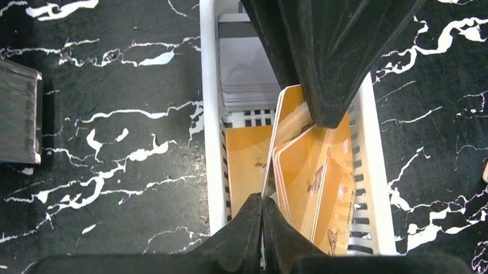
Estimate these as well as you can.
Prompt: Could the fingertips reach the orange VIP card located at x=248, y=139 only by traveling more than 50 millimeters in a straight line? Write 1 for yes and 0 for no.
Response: 1

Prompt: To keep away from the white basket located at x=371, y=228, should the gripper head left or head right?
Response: Left.

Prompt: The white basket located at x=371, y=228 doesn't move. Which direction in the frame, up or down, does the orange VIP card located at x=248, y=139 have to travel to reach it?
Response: Down.

